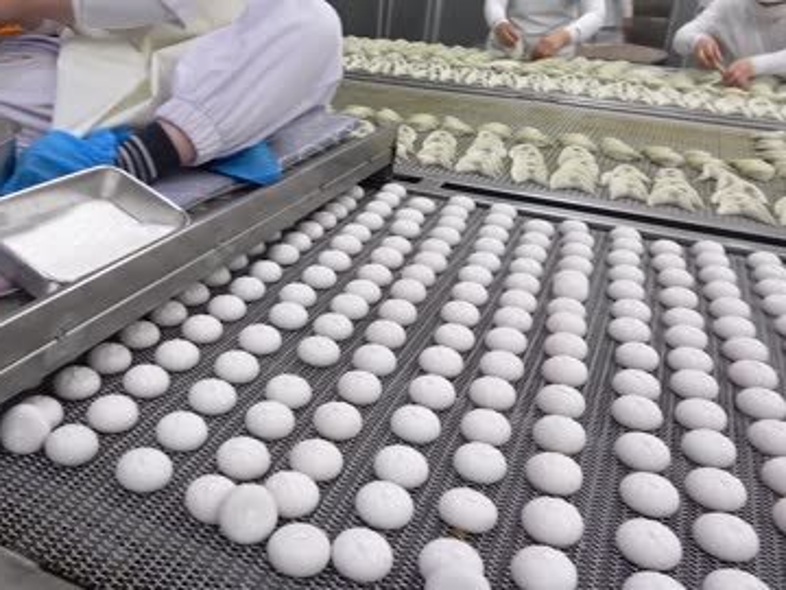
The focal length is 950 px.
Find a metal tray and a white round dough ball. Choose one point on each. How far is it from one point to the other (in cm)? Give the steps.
Metal tray: at (46, 215), depth ≈ 98.5 cm
White round dough ball: at (361, 556), depth ≈ 69.0 cm
Offset across the image ≈ 40.1 cm
Depth offset = 98.5 − 69.0 = 29.5 cm
Distance = √(offset across the image² + depth offset²) = √(40.1² + 29.5²) = 49.8 cm
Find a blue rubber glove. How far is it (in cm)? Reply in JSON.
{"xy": [64, 158], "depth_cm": 105.3}
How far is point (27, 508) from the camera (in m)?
0.730
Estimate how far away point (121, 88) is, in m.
1.227
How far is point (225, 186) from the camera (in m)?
1.134
